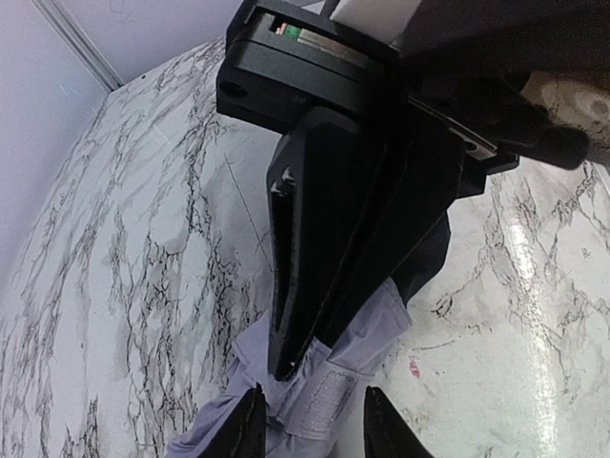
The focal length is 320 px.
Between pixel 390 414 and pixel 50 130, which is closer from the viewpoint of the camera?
pixel 390 414

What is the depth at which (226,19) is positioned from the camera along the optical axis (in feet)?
1.666

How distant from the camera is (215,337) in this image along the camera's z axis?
0.192 m

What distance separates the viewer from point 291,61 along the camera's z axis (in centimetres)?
7.0

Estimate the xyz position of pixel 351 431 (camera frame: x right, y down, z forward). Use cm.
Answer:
(2.0, 9.8, 14.0)

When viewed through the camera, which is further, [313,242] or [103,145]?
[103,145]

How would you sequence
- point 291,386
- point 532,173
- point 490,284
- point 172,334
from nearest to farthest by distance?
point 291,386 → point 490,284 → point 532,173 → point 172,334

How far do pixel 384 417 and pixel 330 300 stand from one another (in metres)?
0.035

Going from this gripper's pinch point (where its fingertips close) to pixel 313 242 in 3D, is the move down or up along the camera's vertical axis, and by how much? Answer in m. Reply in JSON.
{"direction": "up", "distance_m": 0.051}

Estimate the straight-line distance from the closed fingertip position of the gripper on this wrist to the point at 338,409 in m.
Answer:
0.019

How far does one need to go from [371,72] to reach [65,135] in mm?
689

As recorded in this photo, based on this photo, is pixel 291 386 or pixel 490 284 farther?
pixel 490 284

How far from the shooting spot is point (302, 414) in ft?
0.325

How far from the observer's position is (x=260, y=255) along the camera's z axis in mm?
212

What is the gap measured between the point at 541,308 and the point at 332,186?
13.9 cm

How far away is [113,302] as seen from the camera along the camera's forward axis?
240mm

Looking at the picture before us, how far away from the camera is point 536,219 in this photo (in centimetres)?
15.9

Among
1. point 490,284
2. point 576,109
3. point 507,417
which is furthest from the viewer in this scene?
point 490,284

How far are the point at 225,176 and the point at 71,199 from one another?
291 millimetres

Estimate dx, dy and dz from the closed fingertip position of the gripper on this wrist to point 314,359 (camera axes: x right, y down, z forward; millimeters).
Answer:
(0, -16, 0)

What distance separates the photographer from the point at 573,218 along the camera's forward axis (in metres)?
0.150

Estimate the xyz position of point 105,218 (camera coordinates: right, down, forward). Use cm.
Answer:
(-22.9, -1.8, 30.7)

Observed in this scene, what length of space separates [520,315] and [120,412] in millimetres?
269

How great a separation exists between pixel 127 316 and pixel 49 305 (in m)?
0.159

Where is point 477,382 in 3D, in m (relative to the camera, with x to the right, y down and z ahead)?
(0.082, 0.072, 0.132)

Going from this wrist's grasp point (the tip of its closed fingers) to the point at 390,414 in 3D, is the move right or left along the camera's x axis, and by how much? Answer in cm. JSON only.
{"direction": "right", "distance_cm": 1.9}

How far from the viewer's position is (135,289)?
23.7 centimetres
